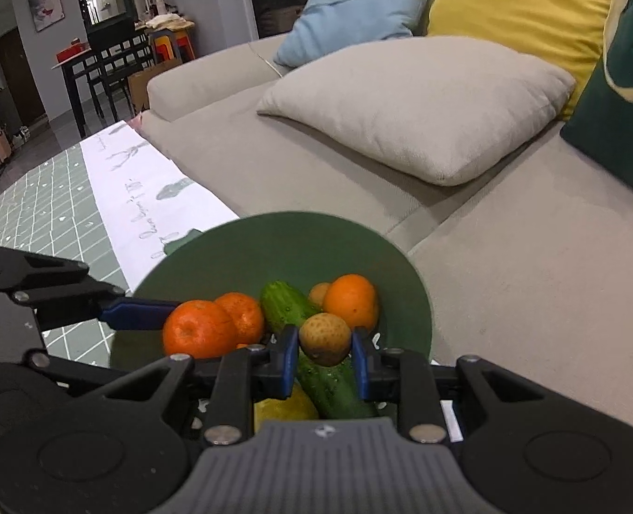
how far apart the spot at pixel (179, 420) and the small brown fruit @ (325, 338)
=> about 7.3 centimeters
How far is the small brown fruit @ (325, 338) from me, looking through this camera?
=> about 13.4 centimeters
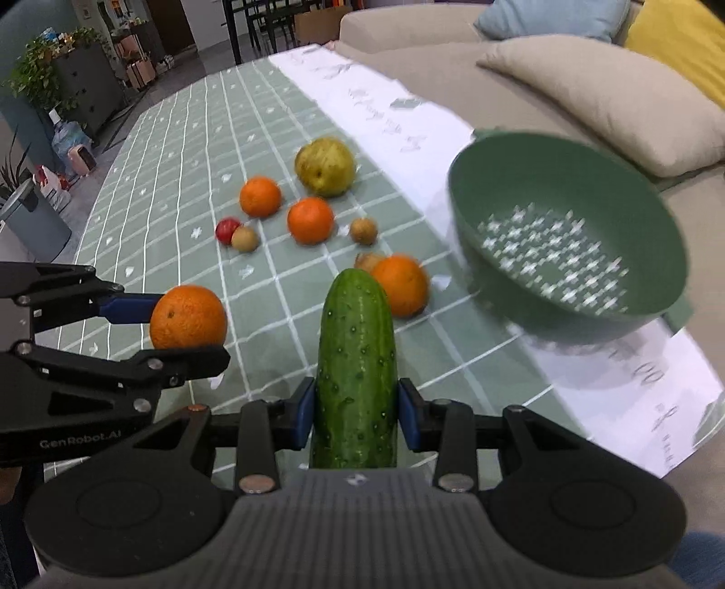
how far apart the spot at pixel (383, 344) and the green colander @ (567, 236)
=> about 24.7 centimeters
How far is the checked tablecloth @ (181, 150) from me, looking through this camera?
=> about 49.3 centimeters
